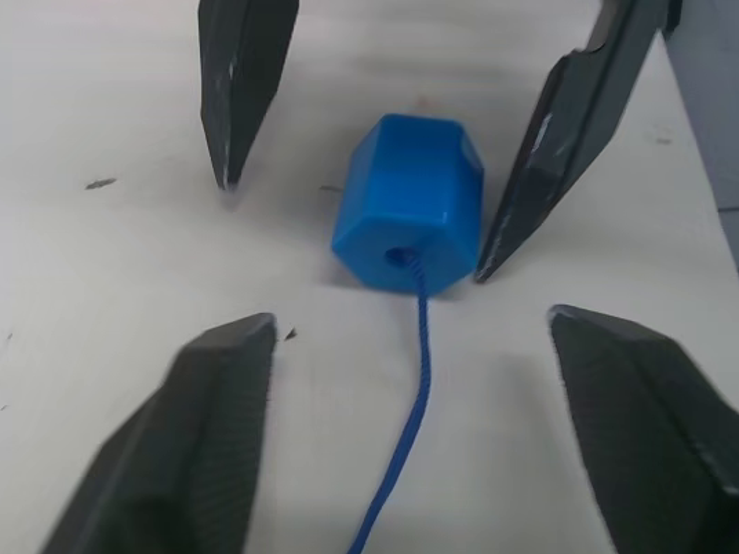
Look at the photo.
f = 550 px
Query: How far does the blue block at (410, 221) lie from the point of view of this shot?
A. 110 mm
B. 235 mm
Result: A
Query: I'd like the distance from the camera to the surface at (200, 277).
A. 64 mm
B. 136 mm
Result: B
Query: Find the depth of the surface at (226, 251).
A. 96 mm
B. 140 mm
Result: B
